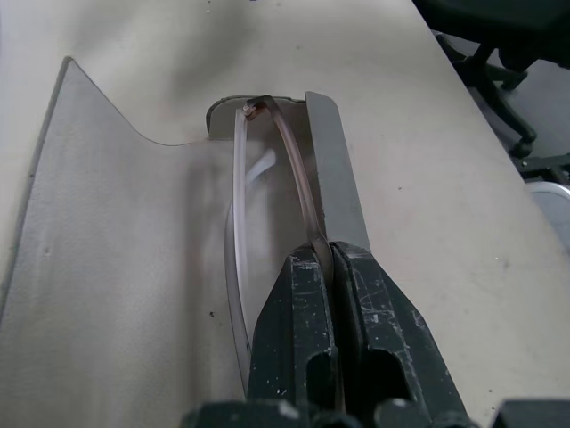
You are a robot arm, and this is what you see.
camera to point x=474, y=373 distance pls
Answer in millimetres.

About 116 mm.

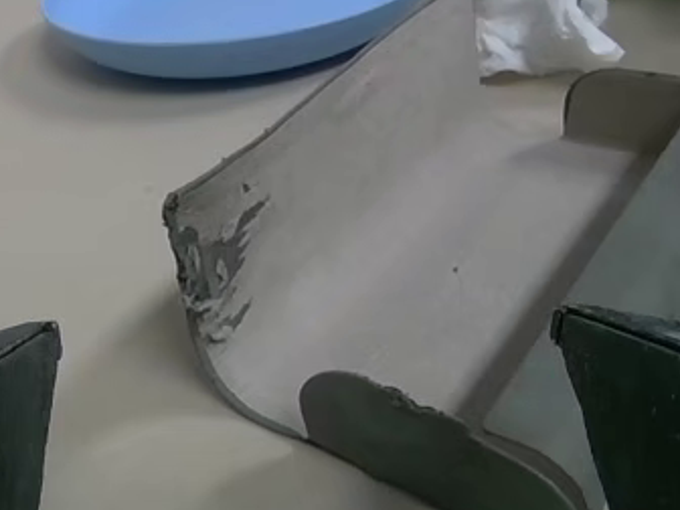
camera to point x=249, y=393 distance pls
Answer in millimetres.

About 165 mm.

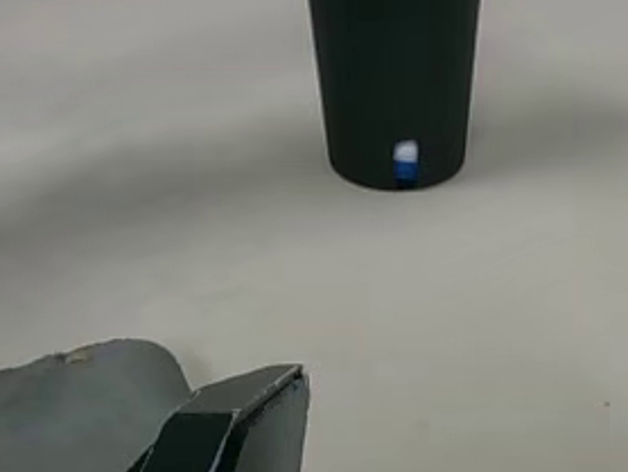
camera to point x=434, y=175 distance pls
Answer in millimetres.

About 321 mm.

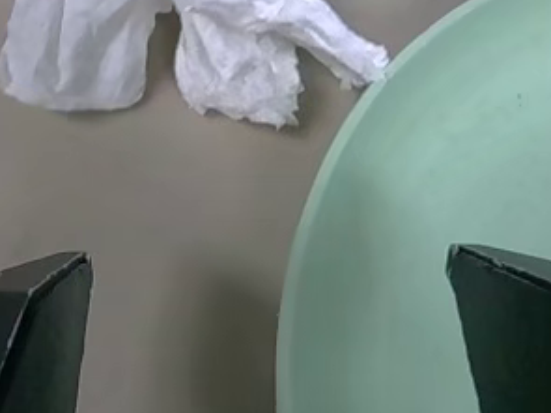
camera to point x=225, y=182 distance pls
Answer in millimetres.

About 133 mm.

